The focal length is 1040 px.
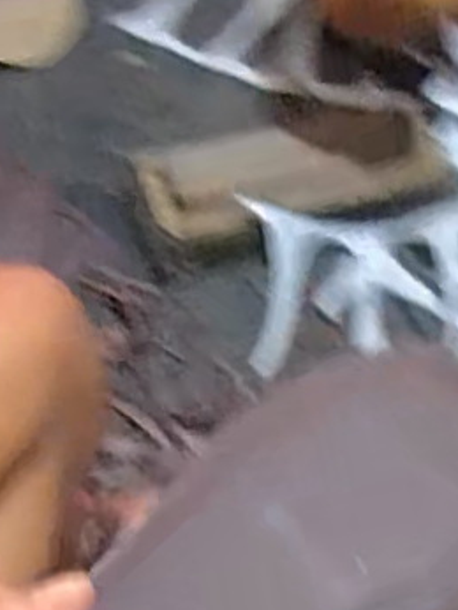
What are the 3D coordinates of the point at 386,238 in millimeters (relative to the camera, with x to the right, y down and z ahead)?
(120, -50, 823)

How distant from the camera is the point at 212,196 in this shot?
795 mm

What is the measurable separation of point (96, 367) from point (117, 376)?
0.787ft

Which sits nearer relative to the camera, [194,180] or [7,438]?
[7,438]

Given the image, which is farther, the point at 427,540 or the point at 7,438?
the point at 7,438

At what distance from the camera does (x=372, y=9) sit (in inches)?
37.37

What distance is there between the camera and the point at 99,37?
951 millimetres

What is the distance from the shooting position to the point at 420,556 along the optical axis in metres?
0.344

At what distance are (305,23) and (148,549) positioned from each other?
0.703 m

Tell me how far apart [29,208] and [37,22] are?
0.229 metres

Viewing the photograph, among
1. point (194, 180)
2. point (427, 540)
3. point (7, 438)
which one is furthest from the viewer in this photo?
point (194, 180)

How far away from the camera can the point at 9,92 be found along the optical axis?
0.905 metres

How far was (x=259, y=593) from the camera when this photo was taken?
0.344 meters

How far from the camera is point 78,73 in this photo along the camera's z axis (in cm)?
91.9

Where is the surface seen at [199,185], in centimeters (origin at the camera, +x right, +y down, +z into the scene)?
(-2.3, -9.0, 79.7)

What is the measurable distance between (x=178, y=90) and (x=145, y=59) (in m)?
0.053

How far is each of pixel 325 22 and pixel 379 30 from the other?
0.161ft

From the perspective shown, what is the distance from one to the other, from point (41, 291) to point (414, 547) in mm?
245

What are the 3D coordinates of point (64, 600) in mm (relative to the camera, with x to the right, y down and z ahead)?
(-52, 94, 323)

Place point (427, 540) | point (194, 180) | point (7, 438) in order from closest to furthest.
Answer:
point (427, 540) < point (7, 438) < point (194, 180)

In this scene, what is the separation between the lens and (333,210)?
0.819 meters

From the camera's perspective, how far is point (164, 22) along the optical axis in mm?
993
